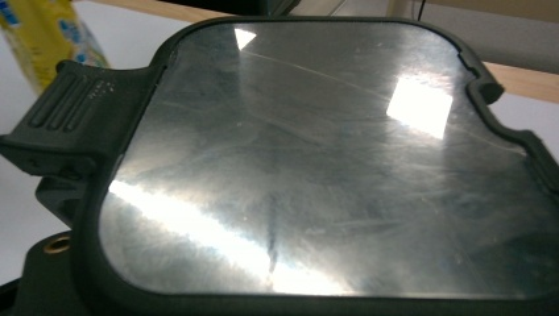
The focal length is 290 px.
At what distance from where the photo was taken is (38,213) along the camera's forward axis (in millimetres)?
189

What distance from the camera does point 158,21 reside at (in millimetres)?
374

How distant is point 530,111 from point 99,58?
1.066 feet

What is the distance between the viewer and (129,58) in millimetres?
314

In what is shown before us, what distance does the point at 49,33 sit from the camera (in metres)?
0.154

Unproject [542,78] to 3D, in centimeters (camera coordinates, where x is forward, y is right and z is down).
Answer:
(27.5, 25.4, -7.7)

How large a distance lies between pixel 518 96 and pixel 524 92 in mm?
20

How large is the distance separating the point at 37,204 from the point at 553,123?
0.383 m

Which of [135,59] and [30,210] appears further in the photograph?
[135,59]

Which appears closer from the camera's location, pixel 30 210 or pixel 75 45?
pixel 75 45

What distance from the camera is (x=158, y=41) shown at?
1.107ft

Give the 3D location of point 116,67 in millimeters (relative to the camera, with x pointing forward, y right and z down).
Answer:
(304, -173, -96)

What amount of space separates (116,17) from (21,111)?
19.5cm

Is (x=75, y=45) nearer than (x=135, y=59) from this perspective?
Yes

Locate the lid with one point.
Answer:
(317, 163)

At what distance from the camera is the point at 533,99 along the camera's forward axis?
0.795ft

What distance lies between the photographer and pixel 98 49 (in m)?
0.185

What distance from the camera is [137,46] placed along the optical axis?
1.086 feet
